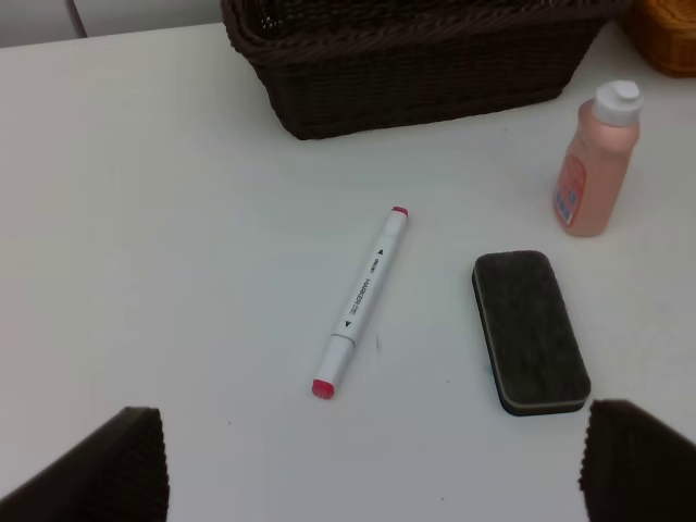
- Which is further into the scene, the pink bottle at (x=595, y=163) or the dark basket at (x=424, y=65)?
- The dark basket.
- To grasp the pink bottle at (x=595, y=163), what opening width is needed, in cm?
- I'd put it at 4.0cm.
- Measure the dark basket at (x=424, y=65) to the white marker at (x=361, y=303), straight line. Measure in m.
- Best guess: 0.192m.
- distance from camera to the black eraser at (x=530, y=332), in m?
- Maybe 0.423m.
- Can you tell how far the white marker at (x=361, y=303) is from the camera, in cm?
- Estimated at 44.8cm.
